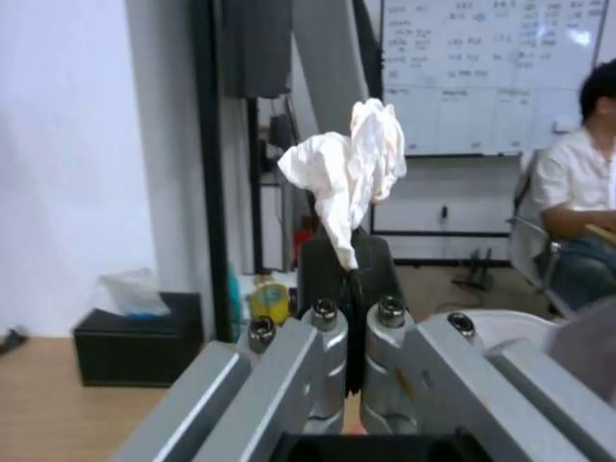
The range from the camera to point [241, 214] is 52 inches.
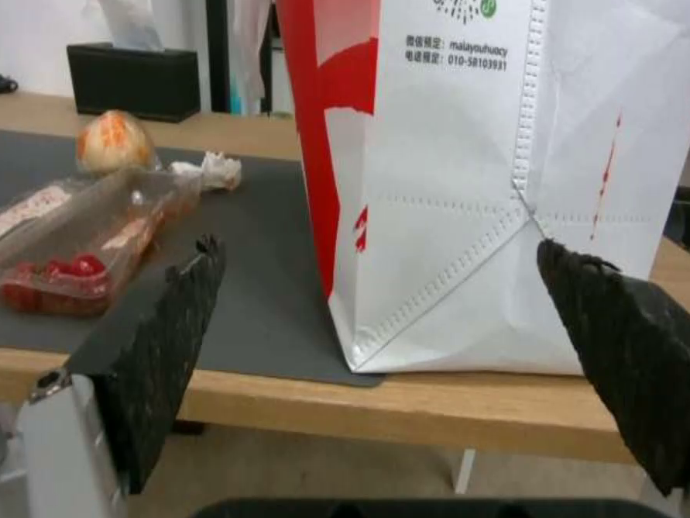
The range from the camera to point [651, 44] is 8 inches.
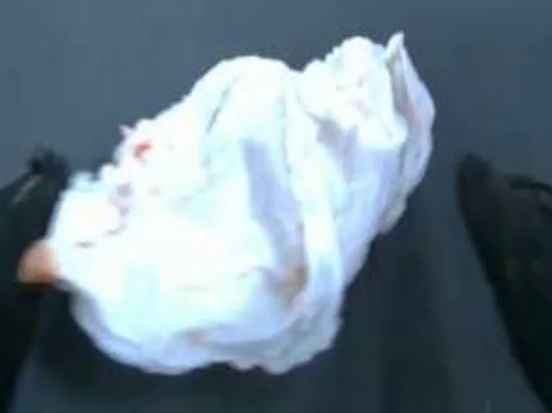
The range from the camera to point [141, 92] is 5 inches.
